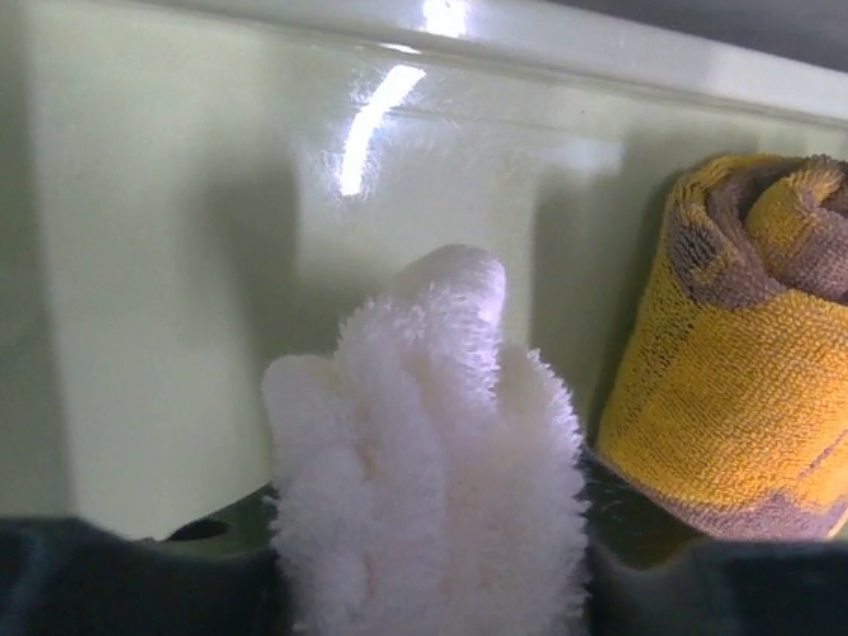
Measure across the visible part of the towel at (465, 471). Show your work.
Real size: about 3.8 cm
Opposite edges: (274, 484), (576, 464)
Size in pixels = sqrt((576 - 274)^2 + (484 - 464)^2) = 303 px
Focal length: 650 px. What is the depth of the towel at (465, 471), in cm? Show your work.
Distance = focal length * real size / size in pixels = 650 * 3.8 / 303 = 8.2 cm
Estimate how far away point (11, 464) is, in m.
0.14
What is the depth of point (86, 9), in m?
0.11
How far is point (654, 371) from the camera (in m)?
0.18
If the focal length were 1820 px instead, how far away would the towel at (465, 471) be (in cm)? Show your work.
Distance = focal length * real size / size in pixels = 1820 * 3.8 / 303 = 22.8 cm
